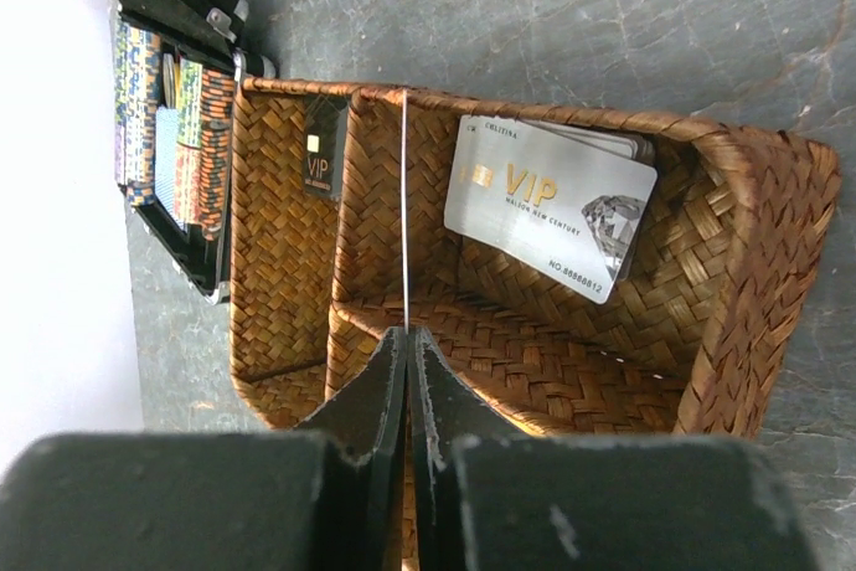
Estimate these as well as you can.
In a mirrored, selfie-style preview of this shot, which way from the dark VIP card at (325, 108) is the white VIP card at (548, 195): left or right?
Left
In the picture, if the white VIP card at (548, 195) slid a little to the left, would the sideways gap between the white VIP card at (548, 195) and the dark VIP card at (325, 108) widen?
No
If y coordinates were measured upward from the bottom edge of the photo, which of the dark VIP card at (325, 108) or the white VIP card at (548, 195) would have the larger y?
The dark VIP card
